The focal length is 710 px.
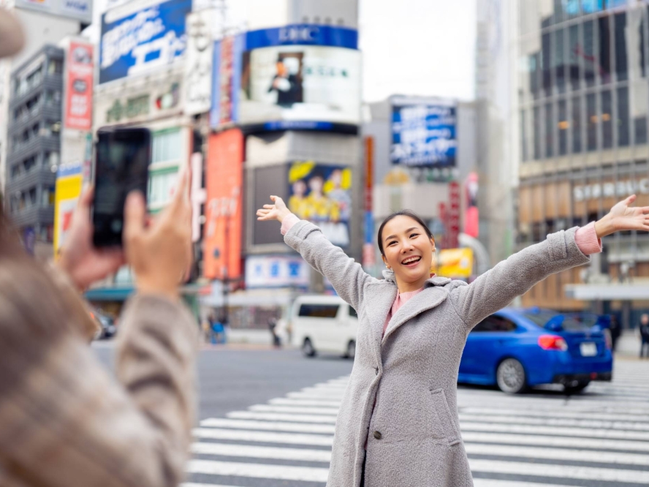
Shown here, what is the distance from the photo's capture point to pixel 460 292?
2.96 metres

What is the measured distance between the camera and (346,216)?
166 ft

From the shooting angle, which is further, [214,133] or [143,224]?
[214,133]

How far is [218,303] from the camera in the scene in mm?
45861

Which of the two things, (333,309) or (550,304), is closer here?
(333,309)

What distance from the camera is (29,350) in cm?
92

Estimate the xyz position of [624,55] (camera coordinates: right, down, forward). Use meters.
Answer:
(14.47, -9.07, 34.22)

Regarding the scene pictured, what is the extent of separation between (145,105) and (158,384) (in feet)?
197

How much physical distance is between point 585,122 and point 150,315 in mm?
37677

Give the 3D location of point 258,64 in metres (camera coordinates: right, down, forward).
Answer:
(-4.88, -13.18, 52.27)

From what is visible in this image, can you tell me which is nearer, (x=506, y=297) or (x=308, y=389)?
(x=506, y=297)

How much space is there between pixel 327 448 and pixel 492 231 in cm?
5508

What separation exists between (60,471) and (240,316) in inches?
1885

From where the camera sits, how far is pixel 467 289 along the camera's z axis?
2.94 metres

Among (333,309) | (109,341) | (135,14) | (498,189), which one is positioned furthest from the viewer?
(135,14)

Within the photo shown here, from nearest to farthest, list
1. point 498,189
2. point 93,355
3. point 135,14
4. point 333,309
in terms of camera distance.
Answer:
point 93,355 < point 333,309 < point 498,189 < point 135,14

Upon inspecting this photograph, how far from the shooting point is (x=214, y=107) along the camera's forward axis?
53.7 metres

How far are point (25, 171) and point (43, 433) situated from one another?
1665mm

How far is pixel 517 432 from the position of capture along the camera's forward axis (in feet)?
29.7

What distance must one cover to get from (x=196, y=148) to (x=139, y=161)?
2194 inches

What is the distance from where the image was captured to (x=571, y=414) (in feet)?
34.6

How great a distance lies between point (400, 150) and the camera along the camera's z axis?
165 ft

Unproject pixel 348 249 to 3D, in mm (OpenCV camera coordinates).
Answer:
(1777, 451, 51441)
